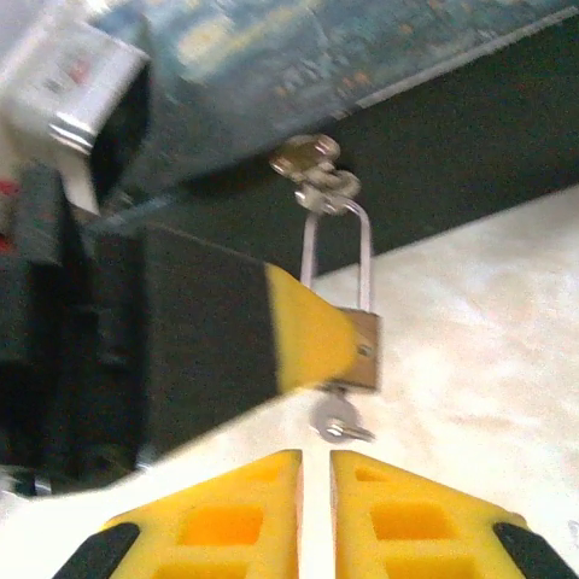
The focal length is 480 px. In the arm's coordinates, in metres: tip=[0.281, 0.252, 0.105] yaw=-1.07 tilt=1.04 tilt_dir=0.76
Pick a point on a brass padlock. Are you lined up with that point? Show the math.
Brass padlock: pixel (362, 350)
Where the gripper would land if lowered straight down: (424, 518)
Offset right in the image ≈ -0.003 m
Offset up in the image ≈ 0.045 m
Image right, in the arm's axes = (cos(yaw), sin(yaw)) = (cos(-1.07), sin(-1.07)) = (0.480, -0.877)
Image up, in the arm's axes = (-sin(yaw), cos(yaw)) = (0.877, 0.480)
Move = offset right × image right + offset up × image up = -0.003 × (0.480, -0.877) + 0.045 × (0.877, 0.480) = (0.038, 0.024) m
Target = tip + move = (0.281, 0.252) + (0.038, 0.024) = (0.319, 0.276) m
Length of the move = √(0.038² + 0.024²) = 0.045 m
Lined up (within 0.02 m)? 0.045 ≥ 0.02, so no
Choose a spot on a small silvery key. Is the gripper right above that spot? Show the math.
Small silvery key: pixel (338, 419)
Where the gripper would land if lowered straight down: (424, 518)
Offset right in the image ≈ -0.013 m
Offset up in the image ≈ 0.024 m
Image right, in the arm's axes = (cos(yaw), sin(yaw)) = (cos(-1.07), sin(-1.07)) = (0.480, -0.877)
Image up, in the arm's axes = (-sin(yaw), cos(yaw)) = (0.877, 0.480)
Move = offset right × image right + offset up × image up = -0.013 × (0.480, -0.877) + 0.024 × (0.877, 0.480) = (0.015, 0.023) m
Target = tip + move = (0.281, 0.252) + (0.015, 0.023) = (0.296, 0.275) m
Length of the move = √(0.015² + 0.023²) = 0.027 m
Lined up (within 0.02 m)? 0.027 ≥ 0.02, so no
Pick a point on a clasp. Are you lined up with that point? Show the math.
Clasp: pixel (311, 169)
Where the gripper would land if lowered straight down: (424, 518)
Offset right in the image ≈ -0.008 m
Offset up in the image ≈ 0.102 m
Image right, in the arm's axes = (cos(yaw), sin(yaw)) = (cos(-1.07), sin(-1.07)) = (0.480, -0.877)
Image up, in the arm's axes = (-sin(yaw), cos(yaw)) = (0.877, 0.480)
Move = offset right × image right + offset up × image up = -0.008 × (0.480, -0.877) + 0.102 × (0.877, 0.480) = (0.086, 0.056) m
Target = tip + move = (0.281, 0.252) + (0.086, 0.056) = (0.367, 0.308) m
Length of the move = √(0.086² + 0.056²) = 0.103 m
Lined up (within 0.02 m)? 0.103 ≥ 0.02, so no
